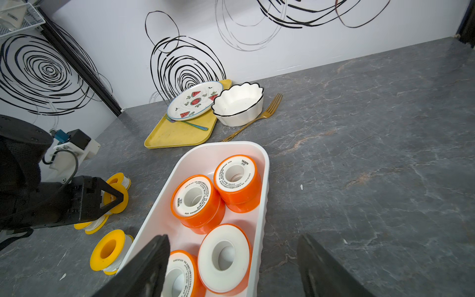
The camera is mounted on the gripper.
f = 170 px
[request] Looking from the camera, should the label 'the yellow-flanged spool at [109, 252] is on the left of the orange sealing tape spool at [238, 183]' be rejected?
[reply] no
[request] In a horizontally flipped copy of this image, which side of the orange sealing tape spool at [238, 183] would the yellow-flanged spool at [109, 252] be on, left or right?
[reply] right
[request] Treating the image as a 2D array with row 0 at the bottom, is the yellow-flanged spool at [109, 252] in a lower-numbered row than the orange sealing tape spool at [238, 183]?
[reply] yes
